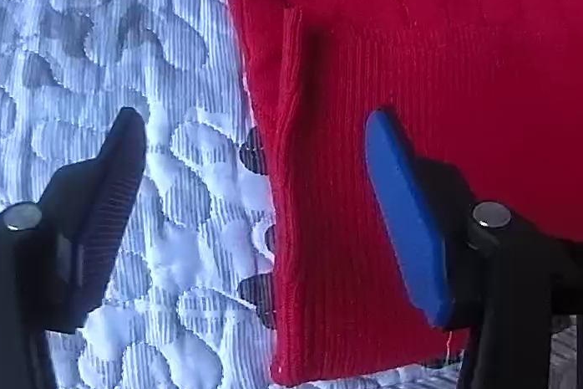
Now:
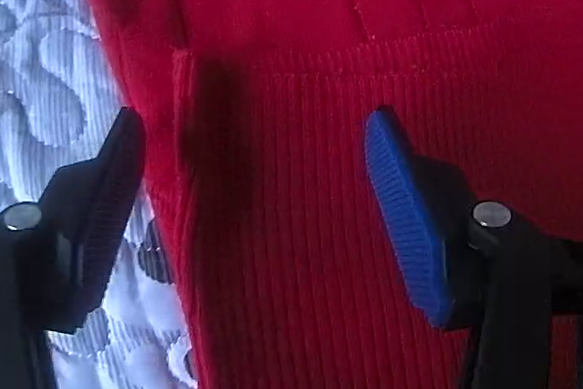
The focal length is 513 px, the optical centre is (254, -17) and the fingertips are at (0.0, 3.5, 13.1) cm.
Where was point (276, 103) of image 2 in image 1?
[347, 58]
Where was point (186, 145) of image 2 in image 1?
[286, 75]
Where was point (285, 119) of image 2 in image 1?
[352, 69]
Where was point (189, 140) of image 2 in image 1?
[288, 72]
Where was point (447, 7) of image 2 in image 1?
[466, 15]
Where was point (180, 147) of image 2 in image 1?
[286, 75]
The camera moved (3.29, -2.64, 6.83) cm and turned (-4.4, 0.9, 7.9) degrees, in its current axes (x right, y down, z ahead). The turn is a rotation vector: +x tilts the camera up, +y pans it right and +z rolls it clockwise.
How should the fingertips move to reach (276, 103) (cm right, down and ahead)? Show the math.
Match in image 1: (347, 58)
Lens distortion: small
Without the rotation = (347, 58) rotated by (4.4, -0.9, -7.9) degrees = (345, 5)
Disparity in y = 5 - 103 = -98 px
Pixels from centre = 5 - (-17) = 22 px
Depth = (focal length · move down - pixels from centre · move ahead) / disparity = (513 · (-2.64) - 22 · 6.83) / (-98) = (-1354.32 - 150.26) / (-98) = -1504.58 / (-98) = 15.4 cm
Right of the camera = (x - centre x) · depth / focal length = (276 - 254) · 15.4 / 513 = 0.7 cm
Down from the camera = (y - centre y) · depth / focal length = (103 - (-17)) · 15.4 / 513 = 3.6 cm
From the fingertips = (right, down, depth) - fingertips = (0.7, 3.6, 15.4) - (0.0, 3.5, 13.1) = (0.7, 0.1, 2.3) cm
Would the fingertips close on that exact spot? no
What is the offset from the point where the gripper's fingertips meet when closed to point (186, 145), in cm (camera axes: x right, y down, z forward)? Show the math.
Match in image 1: (286, 75)
Lens distortion: small
Without the rotation = (286, 75) rotated by (4.4, -0.9, -7.9) degrees = (287, 30)
Disparity in y = 30 - 145 = -115 px
Pixels from centre = 30 - (-17) = 47 px
Depth = (focal length · move down - pixels from centre · move ahead) / disparity = (513 · (-2.64) - 47 · 6.83) / (-115) = (-1354.32 - 321.01) / (-115) = -1675.33 / (-115) = 14.6 cm
Right of the camera ≈ -2.0 cm
Down from the camera ≈ 4.8 cm
From the fingertips = (right, down, depth) - fingertips = (-2.0, 4.8, 14.6) - (0.0, 3.5, 13.1) = (-2.0, 1.3, 1.5) cm
Would the fingertips close on that exact spot? maybe
